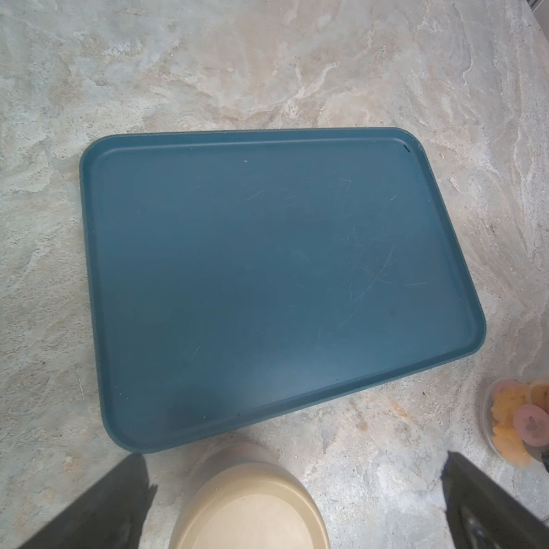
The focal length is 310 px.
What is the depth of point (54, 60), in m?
0.298
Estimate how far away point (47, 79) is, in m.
0.291
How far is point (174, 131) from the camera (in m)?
0.311
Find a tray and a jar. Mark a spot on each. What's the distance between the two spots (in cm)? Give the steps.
Tray: at (274, 265), depth ≈ 29.5 cm
Jar: at (537, 384), depth ≈ 28.5 cm
Difference in the image plane ≈ 26.7 cm
Depth difference = 29.5 - 28.5 = 1.0 cm
Straight-line distance = √(difference in the image plane² + depth difference²) = √(26.7² + 1.0²) = 26.7 cm
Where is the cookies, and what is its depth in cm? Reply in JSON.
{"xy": [532, 425], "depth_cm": 27.5}
